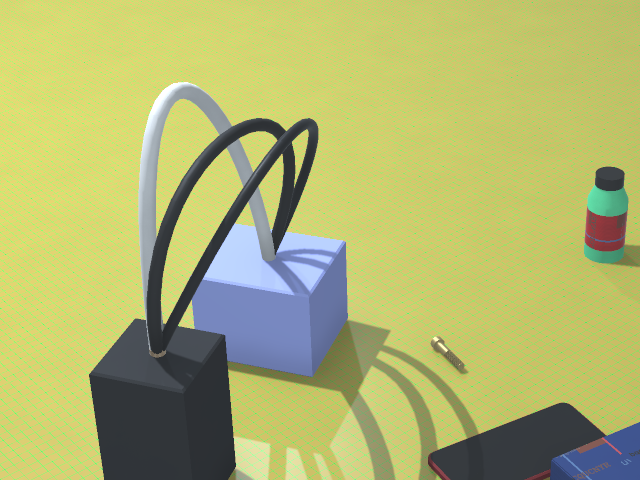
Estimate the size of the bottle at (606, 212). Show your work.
Physical size ≈ 10.4 cm
Opposite edges: (602, 262), (610, 167)
Size in the image = sqrt((610 - 602)^2 + (262 - 167)^2) = 95 px
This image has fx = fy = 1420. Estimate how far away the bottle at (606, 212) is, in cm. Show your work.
Depth = focal length * physical size / size in the image = 1420 * 10.4 / 95 = 155.5 cm
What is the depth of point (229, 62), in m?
2.004
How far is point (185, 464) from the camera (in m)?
1.152
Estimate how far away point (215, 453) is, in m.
1.199
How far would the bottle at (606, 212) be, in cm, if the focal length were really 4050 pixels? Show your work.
Depth = focal length * physical size / size in the image = 4050 * 10.4 / 95 = 443.4 cm
